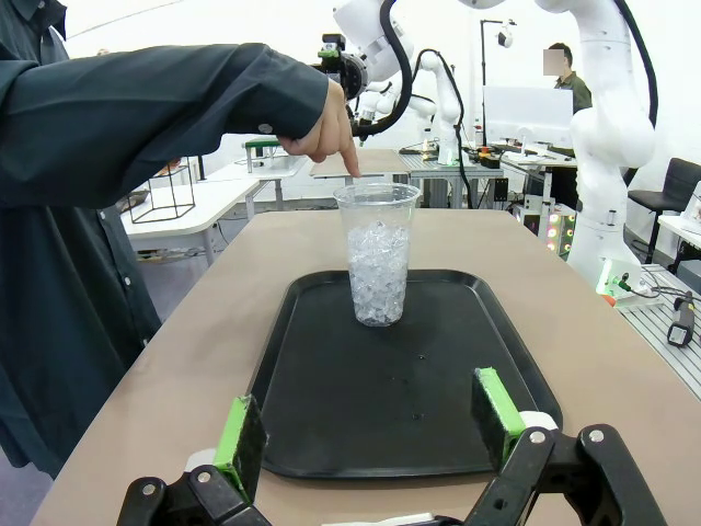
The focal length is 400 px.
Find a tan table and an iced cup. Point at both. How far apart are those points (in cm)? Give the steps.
Tan table: at (613, 363), depth ≈ 35.4 cm
Iced cup: at (378, 264), depth ≈ 40.3 cm
Gap in the image plane ≈ 27.6 cm
Depth gap = 40.3 - 35.4 = 4.9 cm
Distance = √(gap in the image plane² + depth gap²) = √(27.6² + 4.9²) = 28.0 cm
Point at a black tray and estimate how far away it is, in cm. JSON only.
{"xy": [438, 363], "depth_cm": 37.8}
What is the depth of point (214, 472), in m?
0.094
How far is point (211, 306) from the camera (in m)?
0.504
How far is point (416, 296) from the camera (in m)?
0.505
